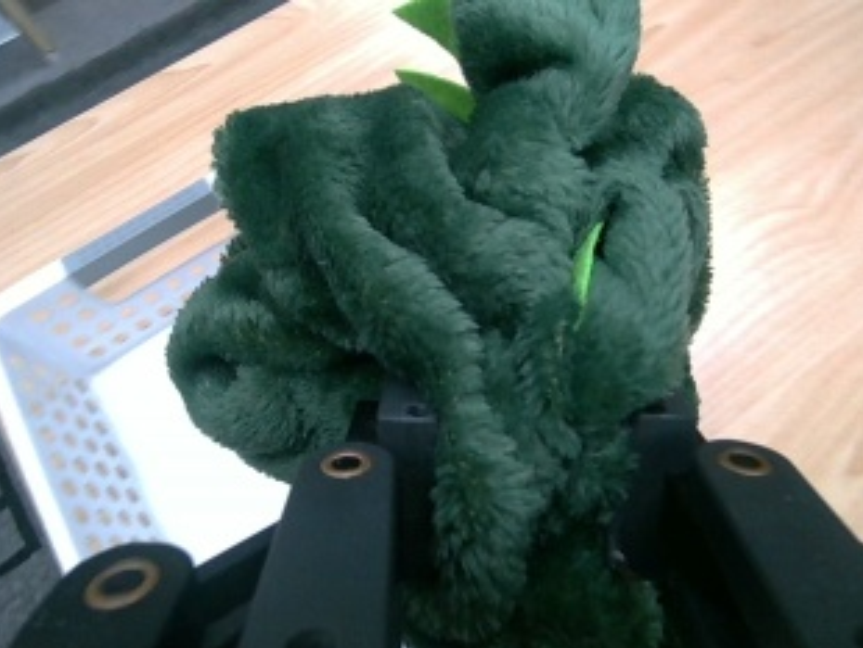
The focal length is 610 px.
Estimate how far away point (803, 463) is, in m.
0.305
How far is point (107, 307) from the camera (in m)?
0.308
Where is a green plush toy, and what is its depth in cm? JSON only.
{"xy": [469, 257], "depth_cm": 7.4}
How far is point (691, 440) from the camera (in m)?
0.078
